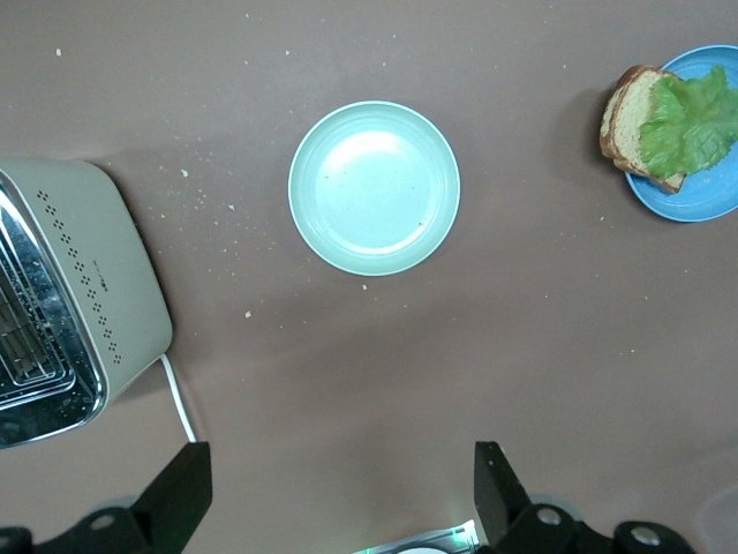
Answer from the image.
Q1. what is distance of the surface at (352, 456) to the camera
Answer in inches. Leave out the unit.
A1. 24.4

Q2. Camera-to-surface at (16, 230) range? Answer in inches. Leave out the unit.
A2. 13.9

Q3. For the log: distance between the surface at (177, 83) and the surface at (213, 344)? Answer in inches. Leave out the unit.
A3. 12.3

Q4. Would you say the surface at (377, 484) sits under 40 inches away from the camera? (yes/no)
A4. yes

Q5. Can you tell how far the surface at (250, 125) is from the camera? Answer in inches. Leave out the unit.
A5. 20.2

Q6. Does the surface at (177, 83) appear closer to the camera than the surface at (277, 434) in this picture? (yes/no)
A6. yes

